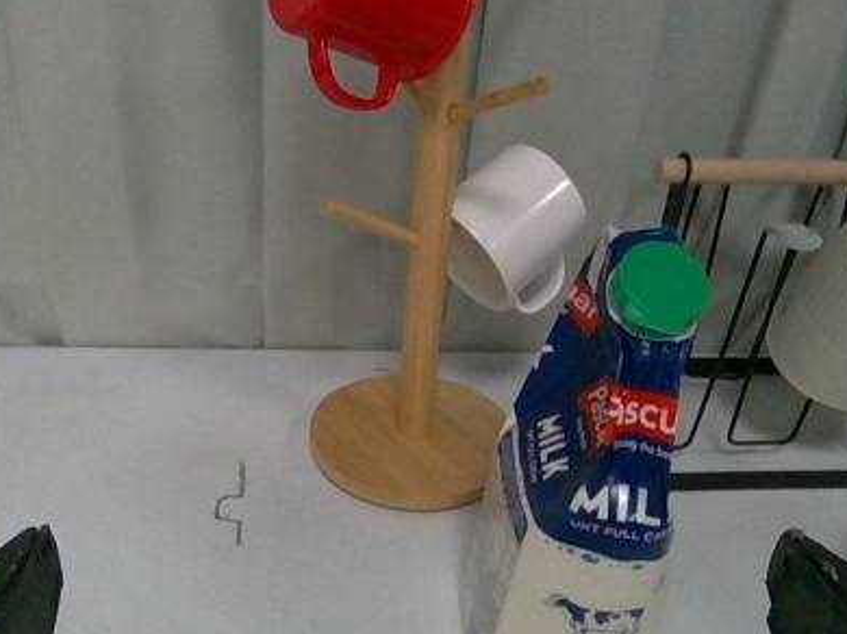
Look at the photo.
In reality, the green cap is 29 millimeters wide.
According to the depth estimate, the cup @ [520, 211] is 453 millimeters from the camera.
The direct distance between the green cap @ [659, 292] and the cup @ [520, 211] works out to 190 millimeters.
